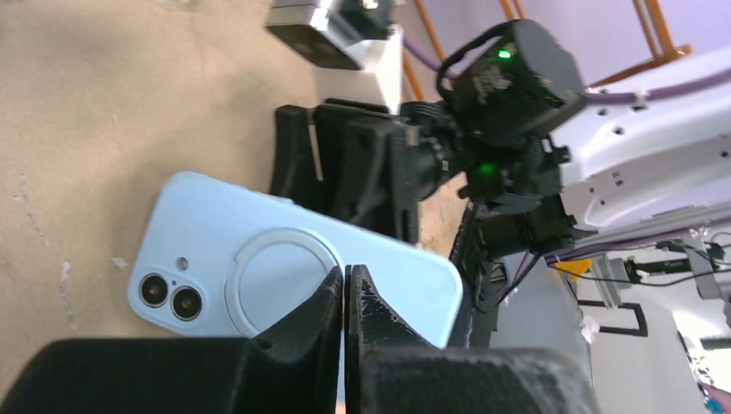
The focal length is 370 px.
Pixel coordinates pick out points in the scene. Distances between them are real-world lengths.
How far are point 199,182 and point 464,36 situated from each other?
24.32 inches

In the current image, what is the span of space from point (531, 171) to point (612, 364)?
2.90 m

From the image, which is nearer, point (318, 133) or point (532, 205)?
point (318, 133)

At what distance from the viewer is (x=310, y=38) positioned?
17.1 cm

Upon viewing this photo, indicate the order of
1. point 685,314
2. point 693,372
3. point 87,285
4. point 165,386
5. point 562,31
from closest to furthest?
1. point 165,386
2. point 87,285
3. point 562,31
4. point 693,372
5. point 685,314

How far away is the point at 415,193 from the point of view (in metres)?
0.20

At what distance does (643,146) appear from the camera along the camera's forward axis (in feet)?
0.88

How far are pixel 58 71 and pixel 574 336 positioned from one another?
95.6 centimetres

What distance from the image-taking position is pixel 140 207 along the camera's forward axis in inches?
7.89

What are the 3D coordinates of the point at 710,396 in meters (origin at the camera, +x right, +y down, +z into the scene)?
(2.012, 1.098, 2.180)

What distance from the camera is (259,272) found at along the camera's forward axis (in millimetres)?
169

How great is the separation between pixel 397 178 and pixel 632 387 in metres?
2.98

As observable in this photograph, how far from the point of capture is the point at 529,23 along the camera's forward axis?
0.21 m

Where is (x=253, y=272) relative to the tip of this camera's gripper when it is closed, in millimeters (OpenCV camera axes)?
(-46, 3, 21)

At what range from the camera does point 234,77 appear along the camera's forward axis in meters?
0.28

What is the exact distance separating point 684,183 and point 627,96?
15.2 cm

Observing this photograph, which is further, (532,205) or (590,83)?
(590,83)

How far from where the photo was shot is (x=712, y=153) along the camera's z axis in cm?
32.0

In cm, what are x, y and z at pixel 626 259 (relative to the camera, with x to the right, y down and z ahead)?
(90.6, 17.2, 130.2)

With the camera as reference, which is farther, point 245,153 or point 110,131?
point 245,153

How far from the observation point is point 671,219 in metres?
0.69

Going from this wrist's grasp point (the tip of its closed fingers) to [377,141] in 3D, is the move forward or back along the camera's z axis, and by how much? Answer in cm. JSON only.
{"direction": "forward", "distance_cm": 1.9}

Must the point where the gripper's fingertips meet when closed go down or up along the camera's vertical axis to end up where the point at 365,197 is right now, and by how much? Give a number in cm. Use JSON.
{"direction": "up", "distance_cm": 3.1}

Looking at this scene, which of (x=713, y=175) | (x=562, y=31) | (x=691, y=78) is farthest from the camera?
(x=562, y=31)

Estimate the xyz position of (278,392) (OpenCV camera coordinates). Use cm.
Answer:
(-1.2, 2.4, 4.8)

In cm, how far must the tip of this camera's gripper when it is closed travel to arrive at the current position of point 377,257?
1.8

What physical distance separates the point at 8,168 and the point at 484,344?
18.17 inches
